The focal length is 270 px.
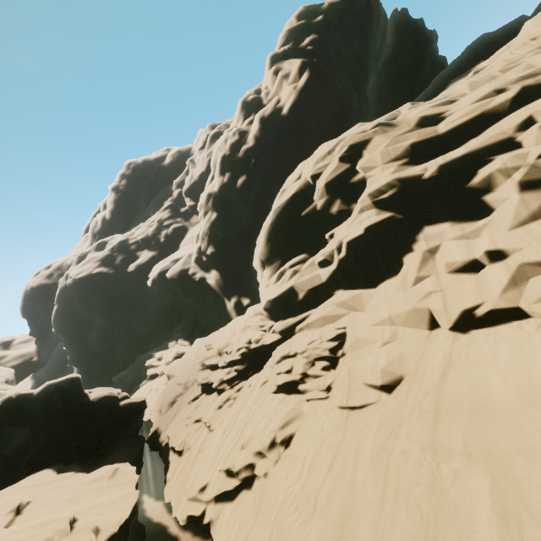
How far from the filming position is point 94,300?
185 feet

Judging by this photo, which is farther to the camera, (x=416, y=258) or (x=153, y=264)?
(x=153, y=264)

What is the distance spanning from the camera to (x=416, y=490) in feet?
20.2

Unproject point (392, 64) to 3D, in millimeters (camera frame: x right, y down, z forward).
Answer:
(19375, -32649, 42906)

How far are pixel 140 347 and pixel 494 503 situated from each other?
5413cm

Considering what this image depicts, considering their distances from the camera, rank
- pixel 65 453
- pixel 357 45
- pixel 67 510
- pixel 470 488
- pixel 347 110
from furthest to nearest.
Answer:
pixel 357 45
pixel 347 110
pixel 65 453
pixel 67 510
pixel 470 488

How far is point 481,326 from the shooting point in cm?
930

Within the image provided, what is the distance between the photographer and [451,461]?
6266mm

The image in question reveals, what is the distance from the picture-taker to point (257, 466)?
1077 cm

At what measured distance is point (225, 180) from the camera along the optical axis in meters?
38.8

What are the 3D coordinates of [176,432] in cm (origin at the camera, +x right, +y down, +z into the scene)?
(-614, 1055, 1762)

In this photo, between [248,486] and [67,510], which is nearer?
[67,510]

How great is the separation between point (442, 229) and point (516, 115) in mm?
5157

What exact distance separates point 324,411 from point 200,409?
9864 mm

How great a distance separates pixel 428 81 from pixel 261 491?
174ft

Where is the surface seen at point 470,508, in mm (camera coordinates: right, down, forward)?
(3834, 4563, 5188)

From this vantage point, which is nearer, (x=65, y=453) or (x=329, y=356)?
(x=329, y=356)

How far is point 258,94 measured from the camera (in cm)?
4022

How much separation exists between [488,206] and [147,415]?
35.1 m

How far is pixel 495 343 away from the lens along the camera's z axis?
8172mm

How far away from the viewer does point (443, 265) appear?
10.9 metres

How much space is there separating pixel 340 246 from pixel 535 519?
12255mm

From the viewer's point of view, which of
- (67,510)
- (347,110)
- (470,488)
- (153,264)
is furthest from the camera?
(153,264)
